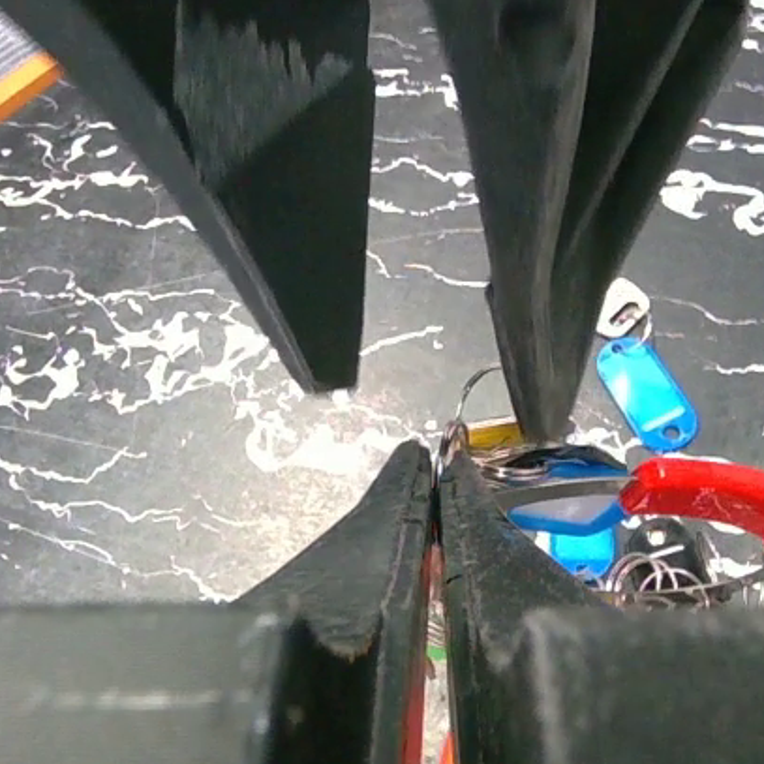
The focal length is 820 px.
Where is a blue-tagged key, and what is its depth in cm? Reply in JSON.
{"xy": [652, 402], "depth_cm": 29.2}
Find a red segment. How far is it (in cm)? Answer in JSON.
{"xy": [686, 487], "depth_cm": 18.8}
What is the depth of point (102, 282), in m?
0.384
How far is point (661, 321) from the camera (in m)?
0.311
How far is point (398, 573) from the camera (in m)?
0.086
